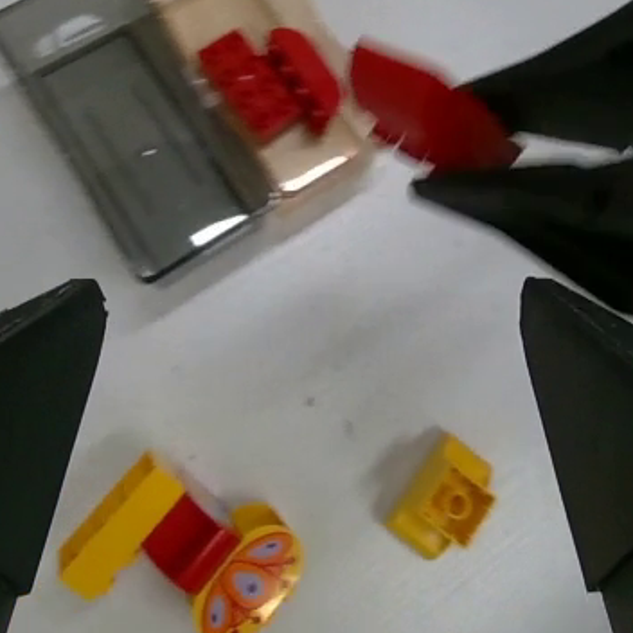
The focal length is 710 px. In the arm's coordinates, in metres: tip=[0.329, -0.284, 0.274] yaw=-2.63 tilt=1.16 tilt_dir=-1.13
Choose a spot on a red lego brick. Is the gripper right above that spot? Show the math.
Red lego brick: at (191, 543)
Where the gripper would land: (254, 365)
Gap right in the picture: about -0.029 m
Gap up in the picture: about -0.084 m
Picture right, in the arm's axes = (cos(yaw), sin(yaw)) = (cos(-2.63), sin(-2.63)) = (-0.872, -0.490)
Picture up, in the arm's axes = (-sin(yaw), cos(yaw)) = (0.490, -0.872)
Move = gap right * picture right + gap up * picture up = -0.029 * (-0.872, -0.490) + (-0.084) * (0.490, -0.872) = (-0.016, 0.087) m
Target = tip + move = (0.329, -0.284) + (-0.016, 0.087) = (0.313, -0.197) m
Length of the move = sqrt((-0.016)^2 + 0.087^2) = 0.088 m
Lined up (within 0.02 m)? 0.088 >= 0.02, so no
